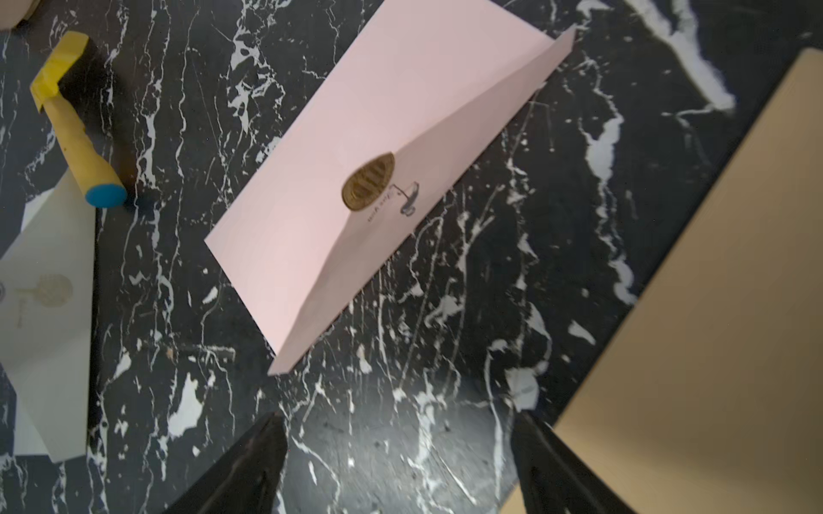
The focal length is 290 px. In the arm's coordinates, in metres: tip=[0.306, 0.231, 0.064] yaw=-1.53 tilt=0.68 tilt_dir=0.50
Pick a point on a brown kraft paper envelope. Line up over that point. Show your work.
Brown kraft paper envelope: pixel (712, 312)
Going straight down, the gripper lands at: (437, 382)
Gap right in the image: about 0.111 m
Gap up in the image: about 0.034 m
Image right, in the arm's axes = (cos(yaw), sin(yaw)) = (cos(-1.53), sin(-1.53)) = (0.041, -0.999)
Image up, in the arm's axes = (-sin(yaw), cos(yaw)) = (0.999, 0.041)
Move = gap right * image right + gap up * image up = 0.111 * (0.041, -0.999) + 0.034 * (0.999, 0.041) = (0.039, -0.109) m
Goal = tip + move = (0.306, 0.231) + (0.039, -0.109) = (0.345, 0.122) m
Distance to move = sqrt(0.039^2 + (-0.109)^2) = 0.116 m
Lined up before moving (within 0.02 m)? 0.116 >= 0.02, so no
